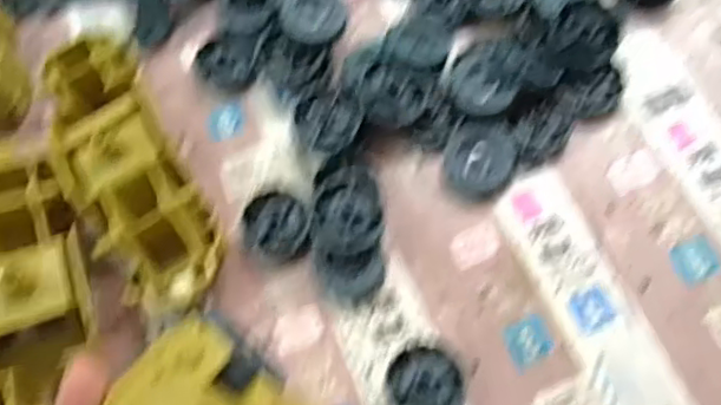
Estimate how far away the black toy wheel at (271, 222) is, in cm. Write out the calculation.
Opposite edges: (278, 189), (278, 265)
Physical size ≈ 4.1 cm
Size in the image = 265 - 189 = 76 px
Focal length ≈ 750 px
Distance from the camera = focal length * physical size / size in the image = 750 * 4.1 / 76 = 40.5 cm
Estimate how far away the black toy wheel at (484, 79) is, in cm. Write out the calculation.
Opposite edges: (485, 39), (485, 118)
Physical size ≈ 4.3 cm
Size in the image = 118 - 39 = 79 px
Distance from the camera = focal length * physical size / size in the image = 750 * 4.3 / 79 = 40.8 cm
